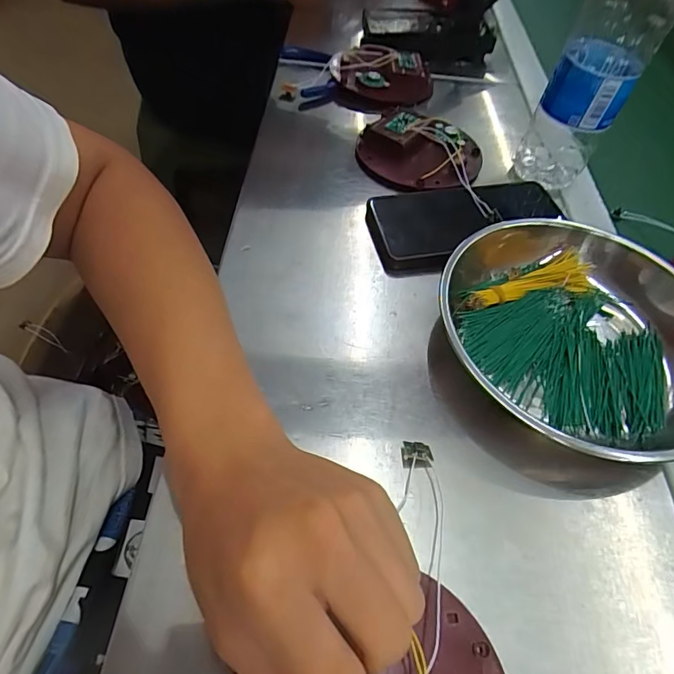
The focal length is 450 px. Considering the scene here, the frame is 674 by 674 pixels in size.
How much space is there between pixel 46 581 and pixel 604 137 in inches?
21.28

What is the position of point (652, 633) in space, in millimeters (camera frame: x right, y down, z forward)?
(155, 146, 221)

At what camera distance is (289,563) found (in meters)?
0.15

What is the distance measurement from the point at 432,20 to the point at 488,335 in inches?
19.50

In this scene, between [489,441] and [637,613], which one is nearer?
[637,613]

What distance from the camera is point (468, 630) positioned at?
0.700 ft

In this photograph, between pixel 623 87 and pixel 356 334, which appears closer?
pixel 356 334

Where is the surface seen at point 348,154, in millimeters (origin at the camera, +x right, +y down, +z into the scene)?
(24, -365, 902)

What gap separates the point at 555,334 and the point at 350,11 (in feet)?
2.34

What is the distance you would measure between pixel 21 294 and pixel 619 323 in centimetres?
80.6

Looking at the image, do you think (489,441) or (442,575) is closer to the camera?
(442,575)

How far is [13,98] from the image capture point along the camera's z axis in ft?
0.83

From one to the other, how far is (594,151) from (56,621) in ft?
1.81

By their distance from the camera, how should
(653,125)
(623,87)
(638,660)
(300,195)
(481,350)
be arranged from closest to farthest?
(638,660) → (481,350) → (623,87) → (653,125) → (300,195)

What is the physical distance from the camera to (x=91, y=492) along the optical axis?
0.34 metres

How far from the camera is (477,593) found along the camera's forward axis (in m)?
0.22

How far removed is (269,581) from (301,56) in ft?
1.93

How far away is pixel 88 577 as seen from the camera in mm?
313

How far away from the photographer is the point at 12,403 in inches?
13.20

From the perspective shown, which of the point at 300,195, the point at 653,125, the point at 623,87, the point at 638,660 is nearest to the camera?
the point at 638,660

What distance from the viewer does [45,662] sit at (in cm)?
27.8

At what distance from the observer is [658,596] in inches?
9.09

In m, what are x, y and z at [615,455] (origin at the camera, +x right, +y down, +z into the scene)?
(0.145, 0.062, 0.234)
